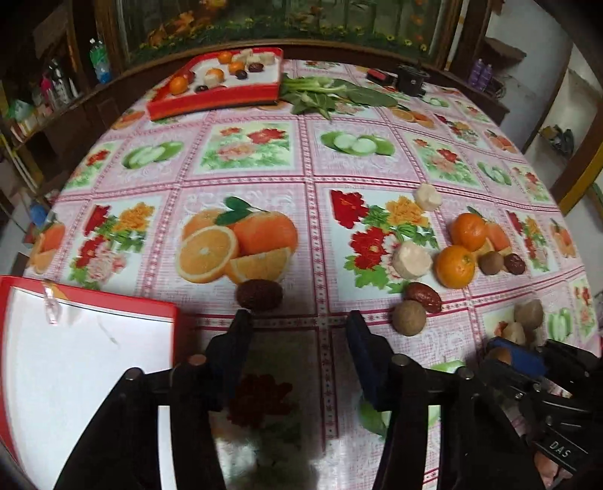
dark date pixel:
[259, 295]
